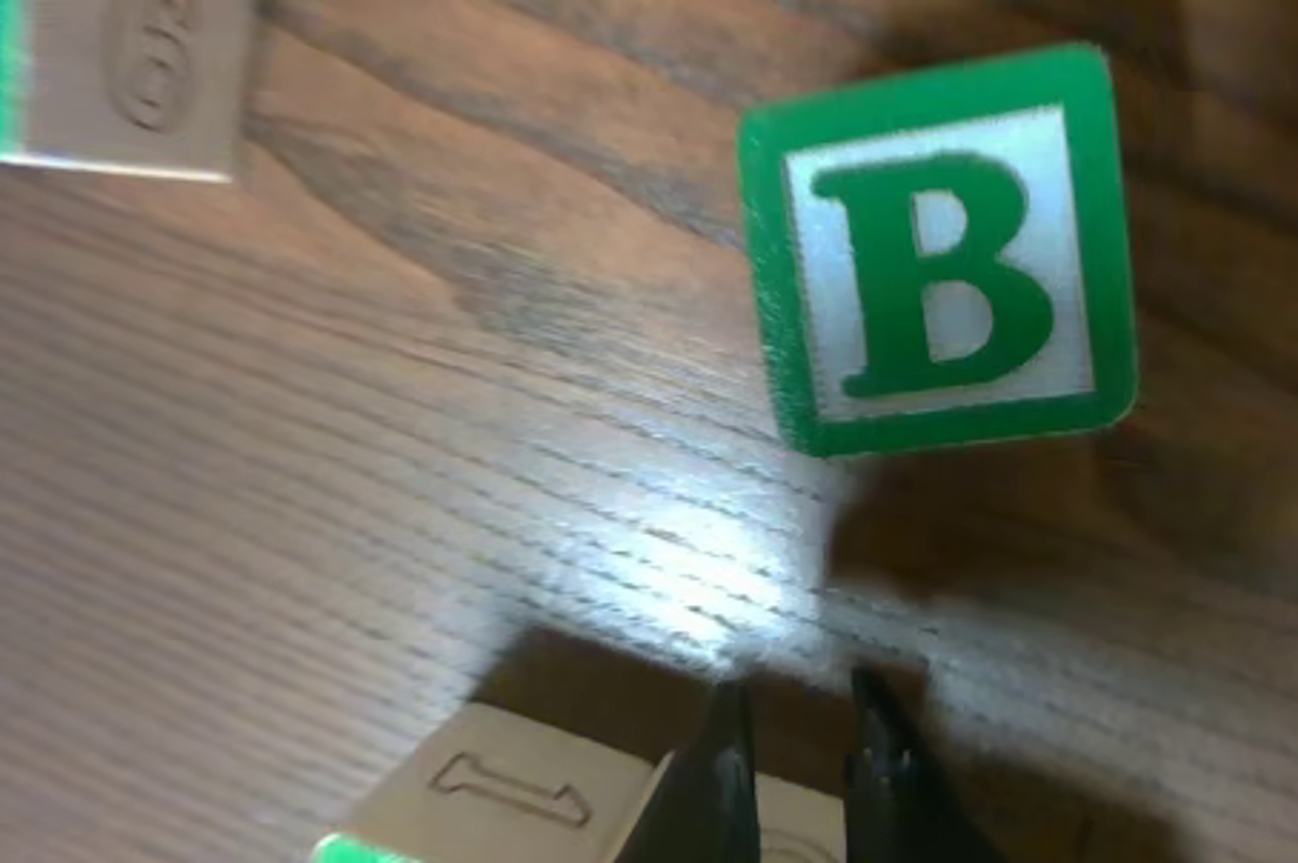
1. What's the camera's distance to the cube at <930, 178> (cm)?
7.5 centimetres
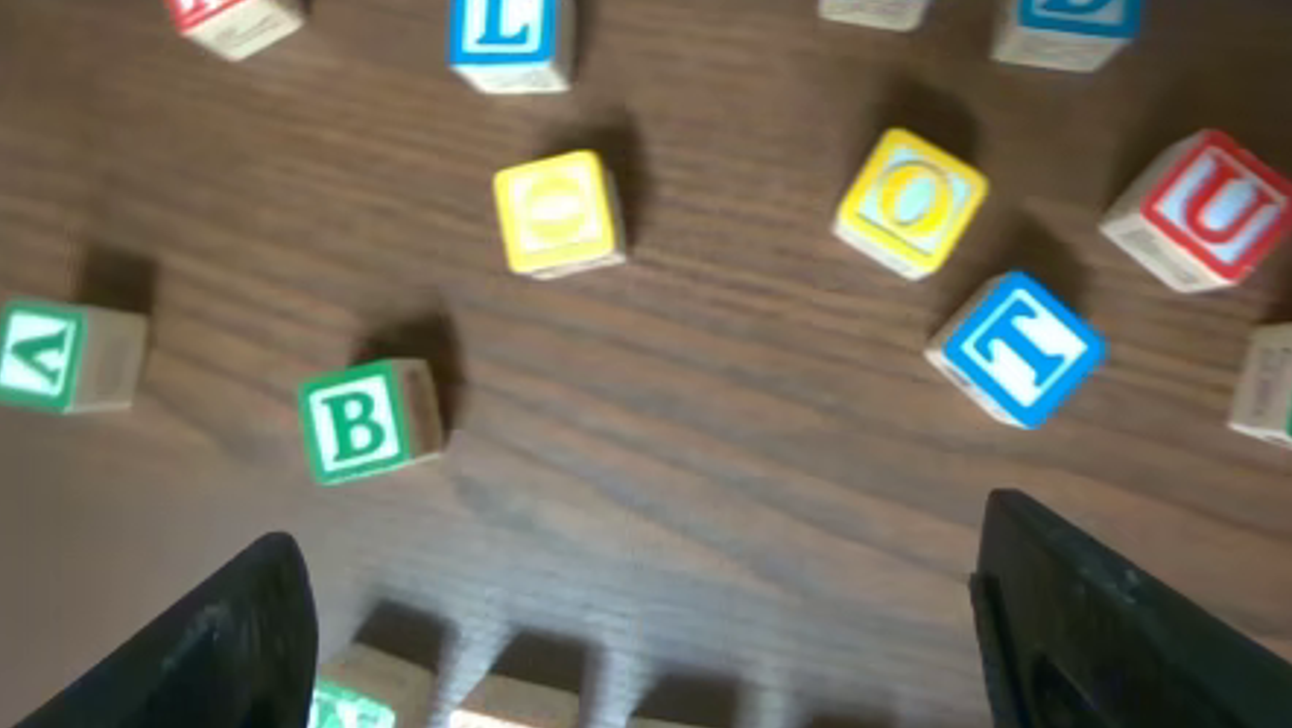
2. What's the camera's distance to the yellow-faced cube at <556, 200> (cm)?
26.7 centimetres
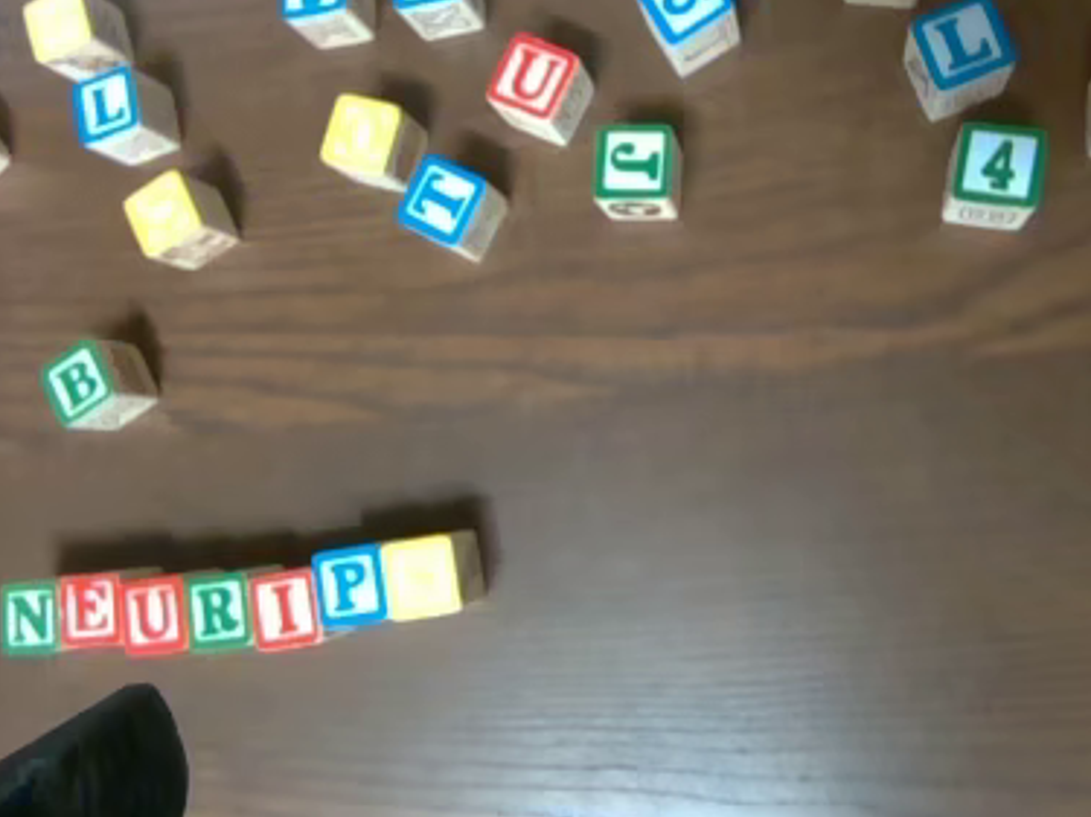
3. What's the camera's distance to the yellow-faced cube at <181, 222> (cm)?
40.7 centimetres
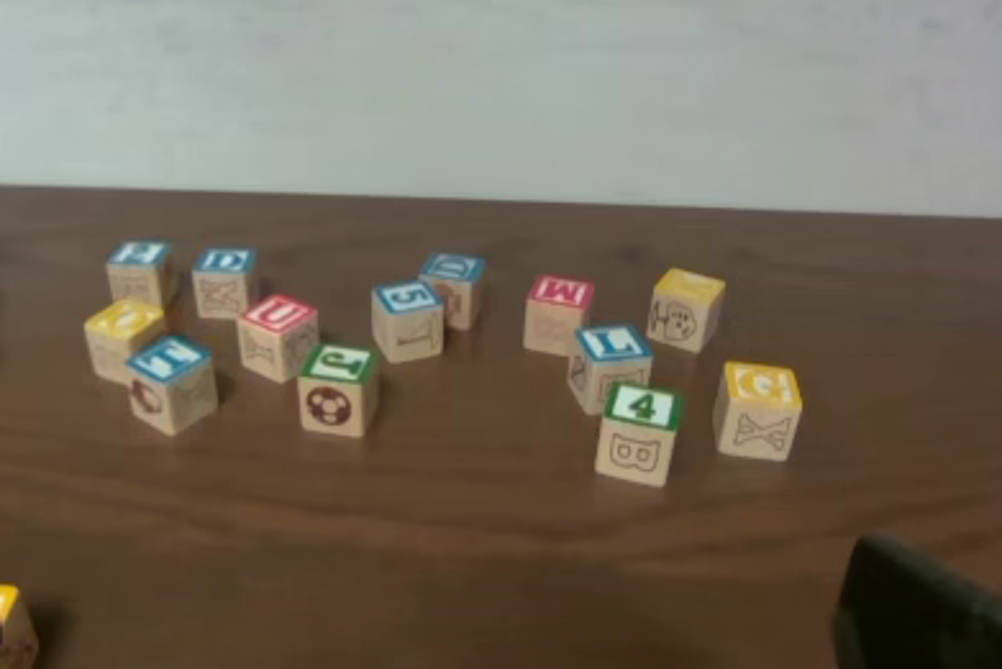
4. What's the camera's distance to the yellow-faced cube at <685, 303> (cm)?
43.9 centimetres
